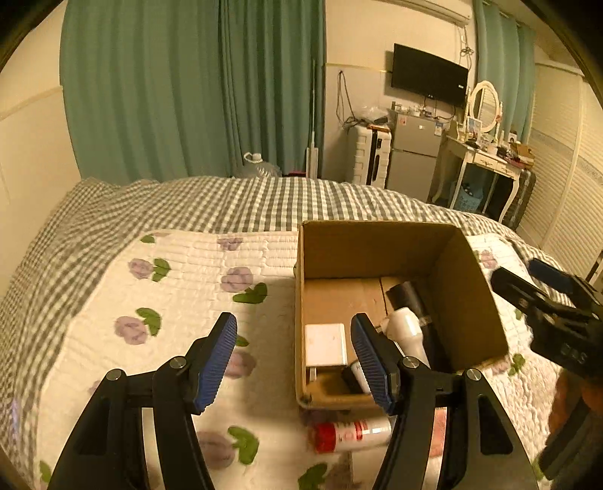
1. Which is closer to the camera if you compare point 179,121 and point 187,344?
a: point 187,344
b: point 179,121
a
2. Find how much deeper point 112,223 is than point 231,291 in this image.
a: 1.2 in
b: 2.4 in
b
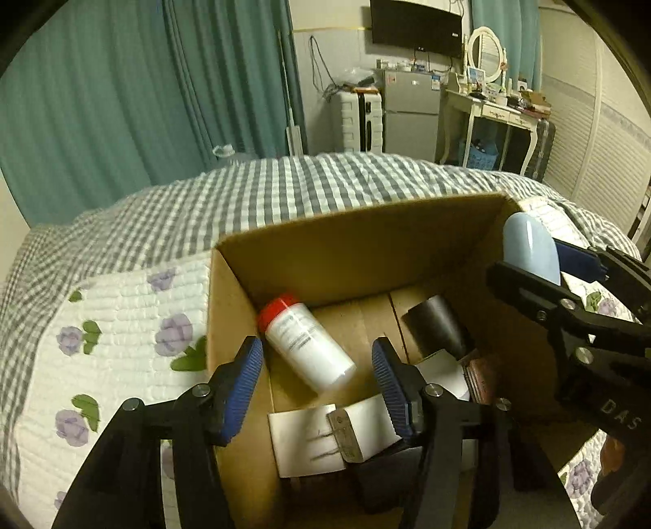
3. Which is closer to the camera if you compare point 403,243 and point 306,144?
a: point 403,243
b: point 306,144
a
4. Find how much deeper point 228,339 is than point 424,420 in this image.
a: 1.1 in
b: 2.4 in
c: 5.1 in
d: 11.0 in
b
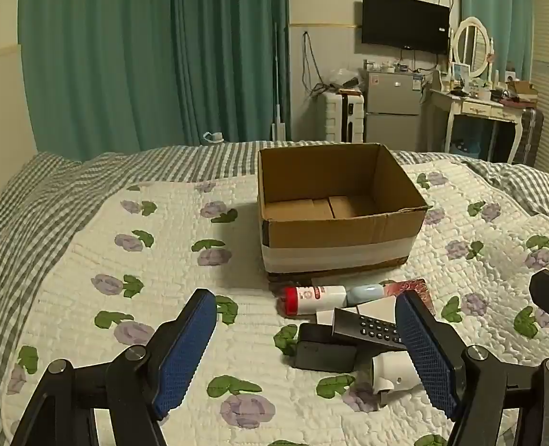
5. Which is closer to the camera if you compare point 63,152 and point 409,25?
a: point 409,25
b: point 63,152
b
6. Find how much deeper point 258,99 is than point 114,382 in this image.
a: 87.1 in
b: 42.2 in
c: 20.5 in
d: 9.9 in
a
